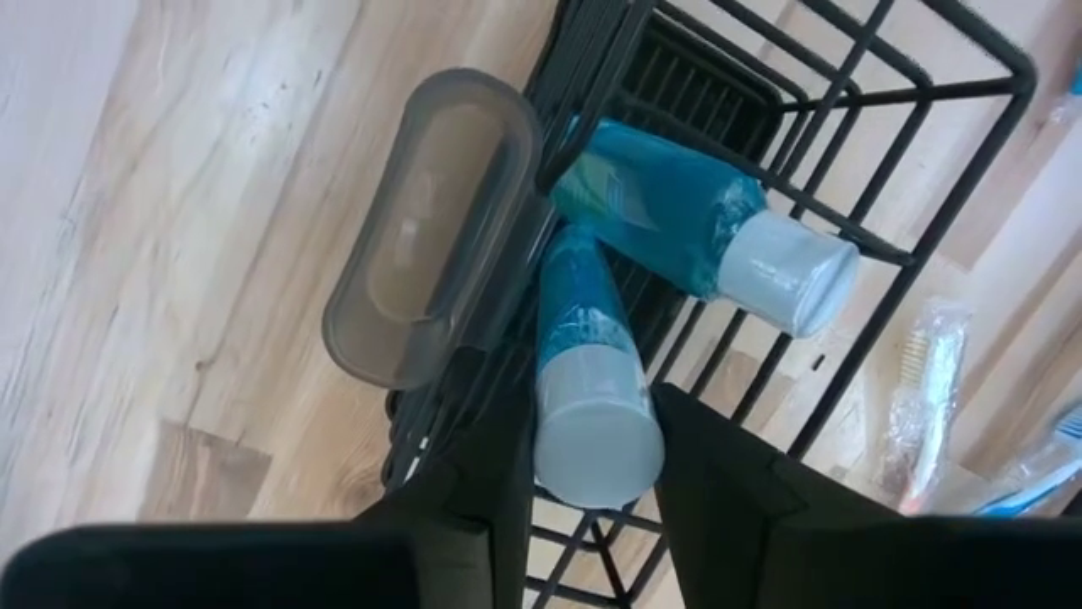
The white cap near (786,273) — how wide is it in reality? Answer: Around 2.7 cm
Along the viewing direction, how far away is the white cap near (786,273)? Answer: Around 11.1 cm
